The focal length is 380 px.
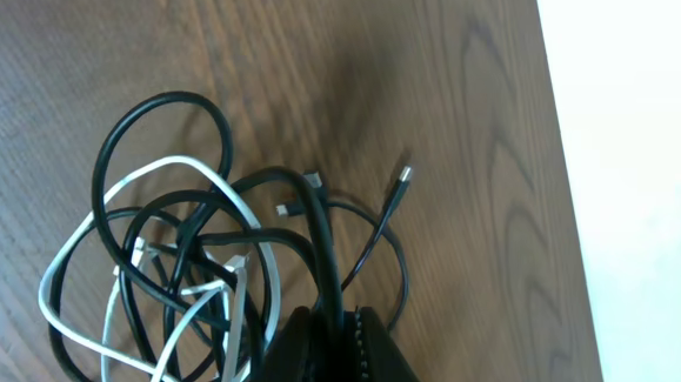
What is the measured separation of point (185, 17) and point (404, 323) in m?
0.318

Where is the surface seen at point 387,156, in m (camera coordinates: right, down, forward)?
(0.041, -0.030, 0.334)

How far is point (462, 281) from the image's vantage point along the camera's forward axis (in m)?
0.405

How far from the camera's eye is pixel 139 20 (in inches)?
9.08

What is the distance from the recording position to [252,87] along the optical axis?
10.60 inches

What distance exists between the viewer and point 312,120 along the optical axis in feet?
0.969

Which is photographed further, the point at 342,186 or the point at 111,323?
the point at 342,186

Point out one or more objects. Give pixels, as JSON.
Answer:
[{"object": "white cable", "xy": [47, 277]}, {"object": "black cable", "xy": [328, 253]}]

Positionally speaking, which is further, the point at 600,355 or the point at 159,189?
the point at 600,355

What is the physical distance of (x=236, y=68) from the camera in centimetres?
26.3

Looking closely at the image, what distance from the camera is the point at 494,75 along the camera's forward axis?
382mm

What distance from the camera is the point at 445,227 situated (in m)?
0.380

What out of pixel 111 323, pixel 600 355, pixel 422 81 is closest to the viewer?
pixel 111 323

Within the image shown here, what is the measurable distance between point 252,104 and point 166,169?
2.91 inches

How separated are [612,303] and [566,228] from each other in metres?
0.135

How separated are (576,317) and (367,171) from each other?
416 mm

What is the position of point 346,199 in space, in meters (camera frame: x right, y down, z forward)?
(0.005, 0.007, 0.321)

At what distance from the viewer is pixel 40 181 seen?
0.717 feet
